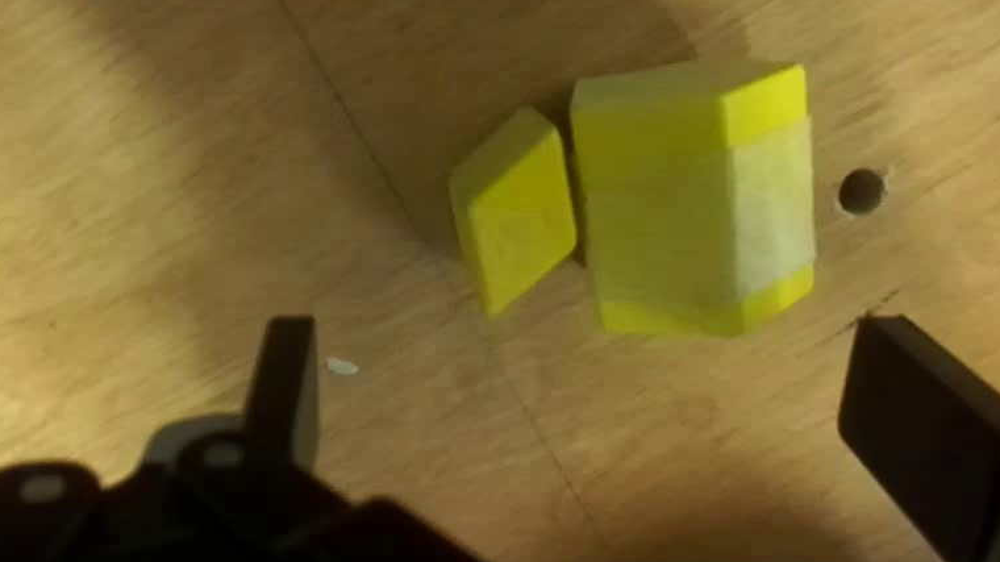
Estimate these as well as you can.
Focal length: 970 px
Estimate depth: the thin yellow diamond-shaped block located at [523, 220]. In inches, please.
7 in.
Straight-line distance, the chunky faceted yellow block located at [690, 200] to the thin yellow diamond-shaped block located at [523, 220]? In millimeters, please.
28 mm.
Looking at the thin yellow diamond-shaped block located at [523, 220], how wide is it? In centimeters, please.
2 cm.
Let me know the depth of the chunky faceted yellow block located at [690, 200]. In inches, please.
6 in.
